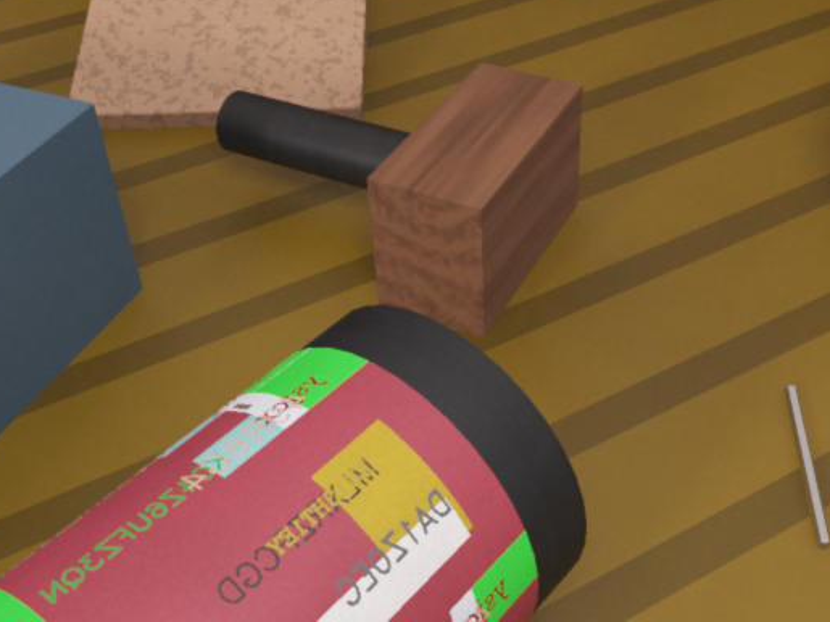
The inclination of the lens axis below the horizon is 41°.
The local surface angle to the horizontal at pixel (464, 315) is 90°.
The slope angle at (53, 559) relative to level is 26°.
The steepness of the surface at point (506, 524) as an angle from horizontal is 61°.
